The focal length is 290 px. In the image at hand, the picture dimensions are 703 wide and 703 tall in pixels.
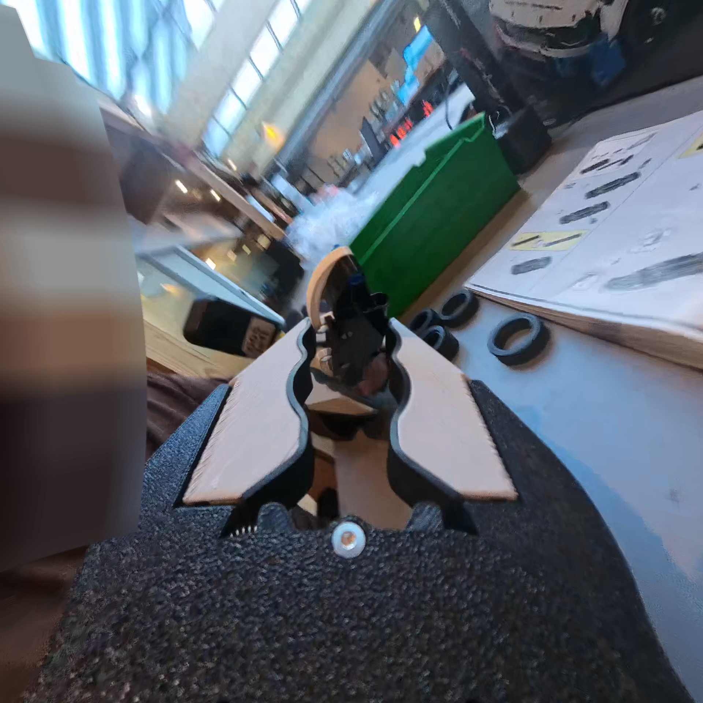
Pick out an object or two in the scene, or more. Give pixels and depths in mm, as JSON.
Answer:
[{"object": "green bin", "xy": [437, 213], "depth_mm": 383}, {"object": "assembly", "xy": [355, 342], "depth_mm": 134}]

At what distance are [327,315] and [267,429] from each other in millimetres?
62

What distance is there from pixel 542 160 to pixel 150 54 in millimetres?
6013

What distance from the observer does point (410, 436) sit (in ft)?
0.249

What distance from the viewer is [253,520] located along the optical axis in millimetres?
65

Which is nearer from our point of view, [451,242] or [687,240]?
[687,240]

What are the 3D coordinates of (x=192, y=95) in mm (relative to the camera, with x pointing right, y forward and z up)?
(-2278, 4214, 3665)

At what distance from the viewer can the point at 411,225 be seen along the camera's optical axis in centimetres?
38.4

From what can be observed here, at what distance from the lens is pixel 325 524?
405mm

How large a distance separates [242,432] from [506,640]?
0.064m

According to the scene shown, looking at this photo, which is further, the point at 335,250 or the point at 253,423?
the point at 335,250

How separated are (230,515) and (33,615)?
31.0 centimetres

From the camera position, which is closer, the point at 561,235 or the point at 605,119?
the point at 561,235

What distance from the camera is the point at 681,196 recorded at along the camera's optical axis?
0.184 meters

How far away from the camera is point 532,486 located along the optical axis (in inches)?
2.55

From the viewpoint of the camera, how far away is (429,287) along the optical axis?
43.0 cm

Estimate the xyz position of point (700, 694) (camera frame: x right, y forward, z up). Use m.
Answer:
(0.117, 0.099, -0.115)

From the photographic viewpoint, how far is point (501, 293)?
272 millimetres
